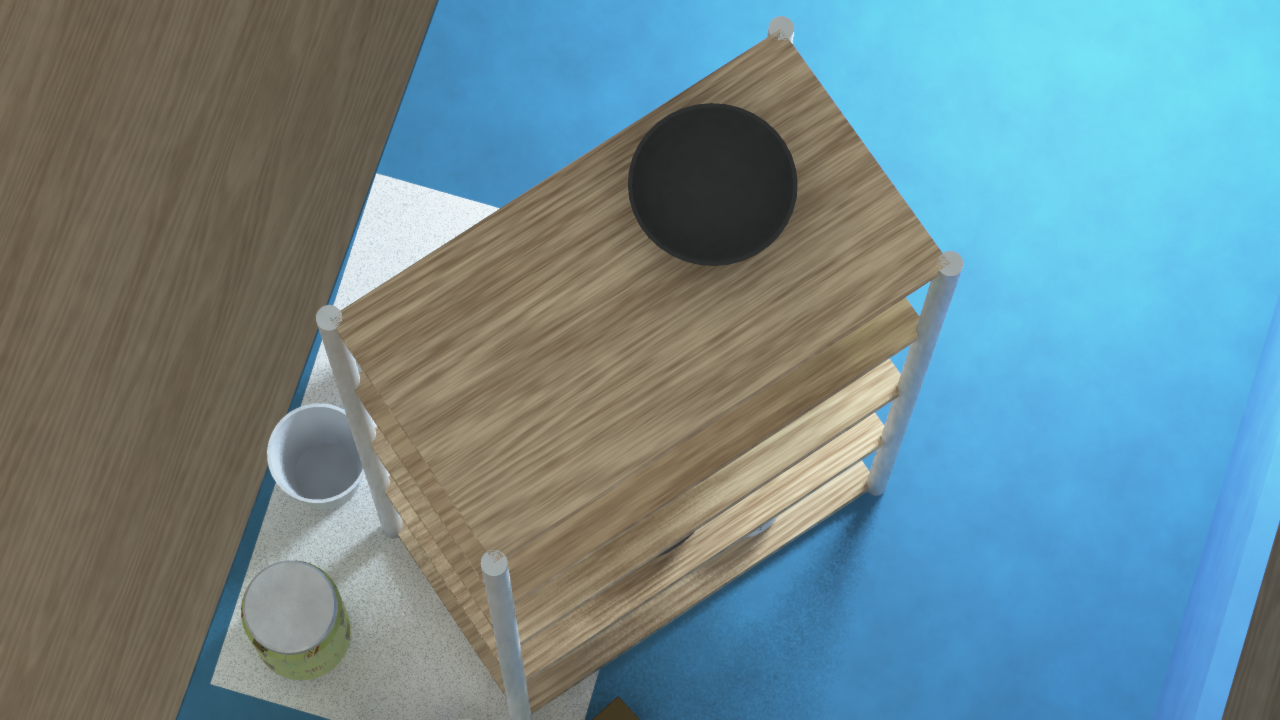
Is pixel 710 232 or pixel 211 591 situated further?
pixel 211 591

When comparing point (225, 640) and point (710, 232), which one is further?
point (225, 640)

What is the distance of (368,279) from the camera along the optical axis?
3251 mm

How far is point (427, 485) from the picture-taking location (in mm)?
2639

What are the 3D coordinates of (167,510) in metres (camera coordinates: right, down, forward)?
(-0.510, 0.162, 3.907)

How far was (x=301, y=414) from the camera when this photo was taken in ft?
10.293

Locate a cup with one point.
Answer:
(315, 456)

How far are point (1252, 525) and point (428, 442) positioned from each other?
0.752 meters

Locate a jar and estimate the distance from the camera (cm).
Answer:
(296, 620), 304.1 cm

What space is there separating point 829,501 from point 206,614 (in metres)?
0.947

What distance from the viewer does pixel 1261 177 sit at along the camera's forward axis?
129.15 inches

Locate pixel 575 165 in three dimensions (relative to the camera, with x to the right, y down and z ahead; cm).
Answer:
(-4.5, -13.5, 251.1)

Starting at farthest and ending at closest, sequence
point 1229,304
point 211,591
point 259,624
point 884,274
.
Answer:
point 211,591
point 1229,304
point 259,624
point 884,274

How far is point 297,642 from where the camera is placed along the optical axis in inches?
119.55

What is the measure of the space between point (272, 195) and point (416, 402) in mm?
1560

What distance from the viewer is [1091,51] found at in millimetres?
3308

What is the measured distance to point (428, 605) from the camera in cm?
318.0

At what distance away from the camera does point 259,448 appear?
3.925 meters

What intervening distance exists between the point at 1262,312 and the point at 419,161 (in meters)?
0.771
